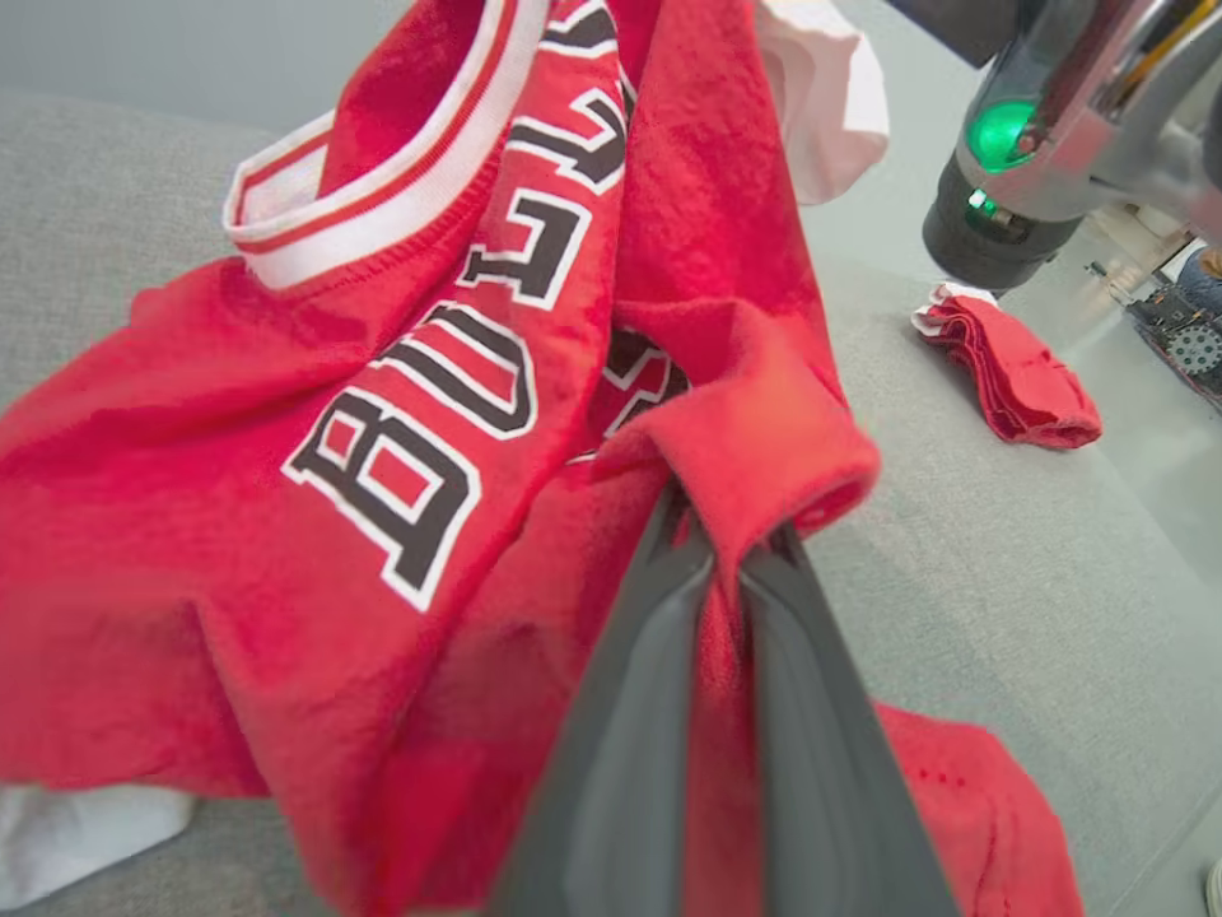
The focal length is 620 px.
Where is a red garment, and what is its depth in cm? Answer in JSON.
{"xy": [1038, 405], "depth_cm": 43.9}
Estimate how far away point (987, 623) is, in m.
0.32
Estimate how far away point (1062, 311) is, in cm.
211.0
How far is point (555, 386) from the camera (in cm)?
13.4
